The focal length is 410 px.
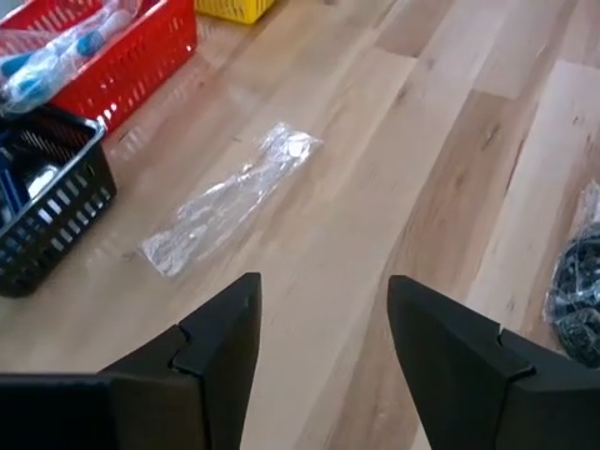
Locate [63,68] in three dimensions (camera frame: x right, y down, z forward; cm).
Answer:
(-14.1, -9.3, 23.6)

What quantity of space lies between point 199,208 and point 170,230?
0.89 inches

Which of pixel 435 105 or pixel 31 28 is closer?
pixel 435 105

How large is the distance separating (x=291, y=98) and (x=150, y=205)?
0.418 ft

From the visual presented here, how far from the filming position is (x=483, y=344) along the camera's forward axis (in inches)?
2.67

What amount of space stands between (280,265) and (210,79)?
0.588 feet

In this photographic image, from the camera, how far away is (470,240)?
221 millimetres

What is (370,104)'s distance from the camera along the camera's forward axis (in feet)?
0.937

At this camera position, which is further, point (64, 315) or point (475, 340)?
point (64, 315)

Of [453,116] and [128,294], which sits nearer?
[128,294]

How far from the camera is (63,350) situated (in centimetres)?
21.3

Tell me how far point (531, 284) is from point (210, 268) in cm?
16.9

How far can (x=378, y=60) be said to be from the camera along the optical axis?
310 mm

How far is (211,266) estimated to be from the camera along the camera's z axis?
23.0 cm

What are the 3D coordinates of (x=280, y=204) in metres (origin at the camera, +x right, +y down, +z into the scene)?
(-0.012, -0.013, 0.248)

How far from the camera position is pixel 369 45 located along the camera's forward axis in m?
0.321

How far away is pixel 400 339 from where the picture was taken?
9.6 cm
